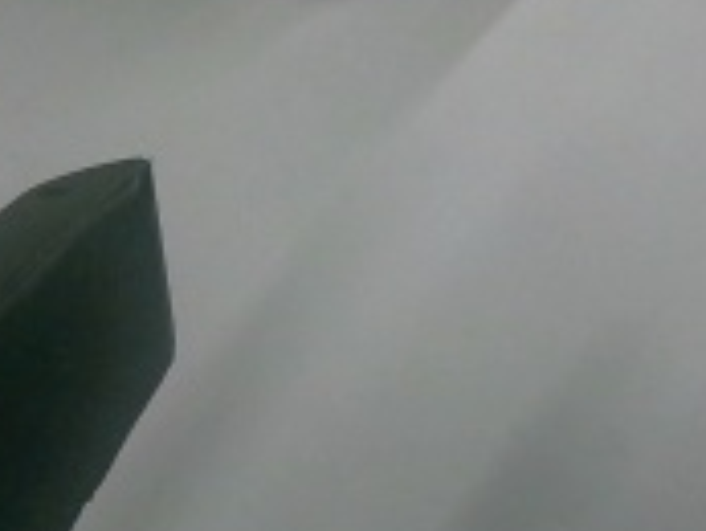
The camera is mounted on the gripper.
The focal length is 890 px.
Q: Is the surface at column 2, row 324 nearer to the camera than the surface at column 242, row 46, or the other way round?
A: The surface at column 2, row 324 is nearer.
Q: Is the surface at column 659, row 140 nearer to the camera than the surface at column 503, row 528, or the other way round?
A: The surface at column 503, row 528 is nearer.
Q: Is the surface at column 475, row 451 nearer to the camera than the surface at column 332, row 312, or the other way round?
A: The surface at column 475, row 451 is nearer.
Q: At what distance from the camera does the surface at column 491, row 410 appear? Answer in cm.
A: I'd estimate 14.1 centimetres.
